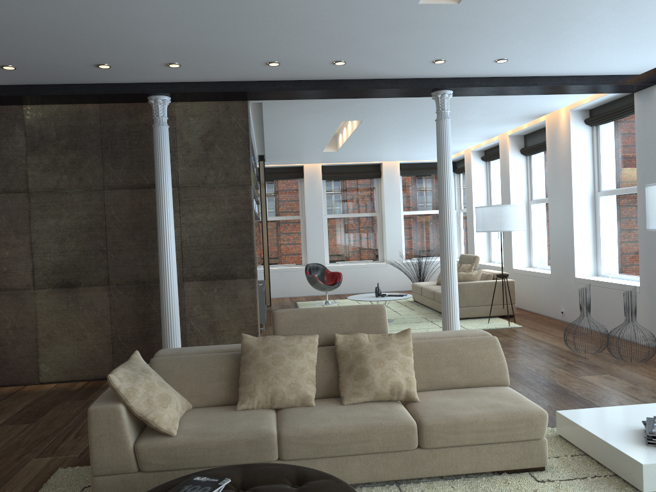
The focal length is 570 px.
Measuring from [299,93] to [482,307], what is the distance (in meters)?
4.67

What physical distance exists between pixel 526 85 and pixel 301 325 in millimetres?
3808

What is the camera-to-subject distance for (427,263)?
1208 centimetres

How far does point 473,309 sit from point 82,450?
6.18 m

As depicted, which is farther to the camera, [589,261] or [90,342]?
[589,261]

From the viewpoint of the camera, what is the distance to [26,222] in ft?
19.3

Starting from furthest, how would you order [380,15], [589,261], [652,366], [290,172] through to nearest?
[290,172] > [589,261] > [652,366] > [380,15]

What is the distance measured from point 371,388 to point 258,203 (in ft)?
25.2

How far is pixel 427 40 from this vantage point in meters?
4.67

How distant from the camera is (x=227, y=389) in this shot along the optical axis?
3615 millimetres

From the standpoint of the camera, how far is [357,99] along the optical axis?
667 cm

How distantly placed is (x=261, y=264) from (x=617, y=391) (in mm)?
9327

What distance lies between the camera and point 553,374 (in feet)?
17.9

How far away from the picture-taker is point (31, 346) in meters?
5.91

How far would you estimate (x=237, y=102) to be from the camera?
6075 mm

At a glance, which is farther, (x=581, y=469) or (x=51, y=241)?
(x=51, y=241)

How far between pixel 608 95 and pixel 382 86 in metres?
3.20

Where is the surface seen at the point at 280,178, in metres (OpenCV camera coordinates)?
(-1.10, -1.56, 13.11)

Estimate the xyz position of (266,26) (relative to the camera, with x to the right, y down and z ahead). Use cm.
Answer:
(-46, -162, 419)

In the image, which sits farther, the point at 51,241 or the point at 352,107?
the point at 352,107

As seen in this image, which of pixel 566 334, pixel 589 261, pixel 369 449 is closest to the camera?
pixel 369 449

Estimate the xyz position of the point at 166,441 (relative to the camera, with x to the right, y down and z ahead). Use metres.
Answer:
(-0.87, 1.06, 3.07)

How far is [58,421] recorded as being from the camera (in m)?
4.68
